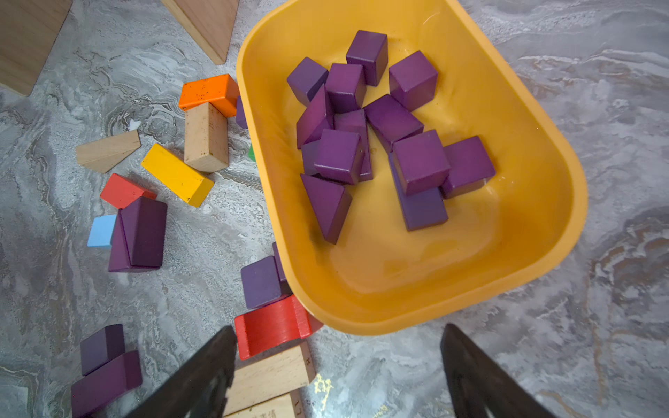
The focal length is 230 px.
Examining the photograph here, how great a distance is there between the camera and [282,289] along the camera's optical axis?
174 millimetres

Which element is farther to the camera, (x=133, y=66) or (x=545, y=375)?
(x=133, y=66)

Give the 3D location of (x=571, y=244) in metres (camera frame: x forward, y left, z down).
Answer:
(0.108, -0.110, 0.017)

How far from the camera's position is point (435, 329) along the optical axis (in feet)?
0.555

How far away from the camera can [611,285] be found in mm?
152

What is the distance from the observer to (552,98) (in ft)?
0.625

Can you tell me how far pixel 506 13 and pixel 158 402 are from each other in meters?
0.338

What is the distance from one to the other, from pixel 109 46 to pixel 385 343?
1.817ft

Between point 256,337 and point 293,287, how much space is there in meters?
0.074

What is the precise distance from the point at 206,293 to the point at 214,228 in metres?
0.058

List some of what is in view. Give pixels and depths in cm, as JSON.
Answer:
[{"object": "red block", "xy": [271, 325], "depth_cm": 18.0}, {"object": "purple cube", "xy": [260, 281], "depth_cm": 17.8}, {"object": "blue block", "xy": [101, 229], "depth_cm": 23.4}, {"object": "yellow storage bin", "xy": [543, 144], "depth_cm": 12.6}]

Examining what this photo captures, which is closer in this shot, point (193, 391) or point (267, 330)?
point (193, 391)

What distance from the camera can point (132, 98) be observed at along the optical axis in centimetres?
32.5

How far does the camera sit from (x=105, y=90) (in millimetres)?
345

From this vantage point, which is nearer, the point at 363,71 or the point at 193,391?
the point at 193,391

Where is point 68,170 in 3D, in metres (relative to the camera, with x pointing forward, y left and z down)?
(0.318, 0.361, -0.044)

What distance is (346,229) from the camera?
7.83 inches

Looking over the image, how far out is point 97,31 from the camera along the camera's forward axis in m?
0.396
